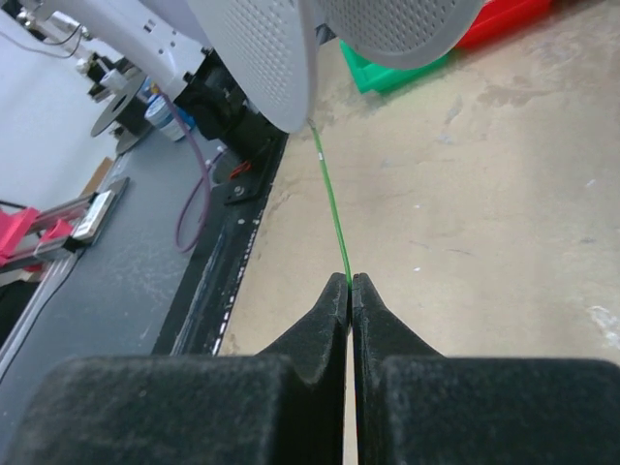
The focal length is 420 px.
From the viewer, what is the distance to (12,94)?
8.235 ft

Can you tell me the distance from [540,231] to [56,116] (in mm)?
2977

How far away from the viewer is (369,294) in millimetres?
120

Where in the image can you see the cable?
(335, 218)

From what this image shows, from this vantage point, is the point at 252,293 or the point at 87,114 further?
the point at 87,114

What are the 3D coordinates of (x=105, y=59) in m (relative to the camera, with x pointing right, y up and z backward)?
(-0.681, 0.579, -1.488)

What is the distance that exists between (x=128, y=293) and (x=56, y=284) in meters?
0.272

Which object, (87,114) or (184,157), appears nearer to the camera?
(184,157)

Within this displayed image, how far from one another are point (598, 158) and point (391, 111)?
0.256 m

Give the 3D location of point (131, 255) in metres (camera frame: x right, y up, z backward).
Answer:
(-0.288, -0.038, -0.717)

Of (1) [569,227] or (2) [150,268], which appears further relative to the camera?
(2) [150,268]

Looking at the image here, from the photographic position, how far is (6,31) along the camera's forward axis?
2528mm

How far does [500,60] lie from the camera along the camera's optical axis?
0.448 meters

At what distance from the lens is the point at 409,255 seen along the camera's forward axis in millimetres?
382

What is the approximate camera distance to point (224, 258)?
556 millimetres

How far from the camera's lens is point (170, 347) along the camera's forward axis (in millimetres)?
516

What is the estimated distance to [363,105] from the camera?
0.563 m

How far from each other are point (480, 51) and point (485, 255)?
27.7 cm
